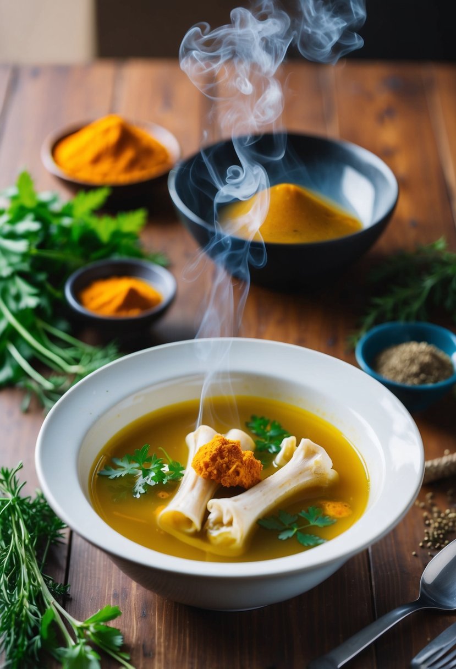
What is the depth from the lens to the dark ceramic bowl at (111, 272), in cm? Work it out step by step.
Edge pixels: (64, 294), (176, 294)
Real size parallel to the image plane ~ 9.0 cm
Size in the image = 176 - 64 = 112 px
Focal length ~ 1320 px
Depth = focal length * real size / size in the image = 1320 * 9.0 / 112 = 106.1 cm
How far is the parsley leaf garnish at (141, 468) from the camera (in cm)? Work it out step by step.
Edge pixels: (98, 474), (184, 469)
Real size parallel to the image plane ~ 5.6 cm
Size in the image = sqrt((184 - 98)**2 + (474 - 469)**2) = 86 px
Depth = focal length * real size / size in the image = 1320 * 5.6 / 86 = 86.0 cm
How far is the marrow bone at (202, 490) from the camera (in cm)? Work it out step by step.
Edge pixels: (233, 429), (166, 532)
Real size parallel to the image plane ~ 7.7 cm
Size in the image = sqrt((233 - 166)**2 + (532 - 429)**2) = 123 px
Depth = focal length * real size / size in the image = 1320 * 7.7 / 123 = 82.6 cm
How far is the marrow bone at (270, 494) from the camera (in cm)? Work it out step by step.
Edge pixels: (208, 541), (325, 451)
Real size parallel to the image plane ~ 9.4 cm
Size in the image = sqrt((325 - 208)**2 + (541 - 451)**2) = 148 px
Depth = focal length * real size / size in the image = 1320 * 9.4 / 148 = 83.8 cm
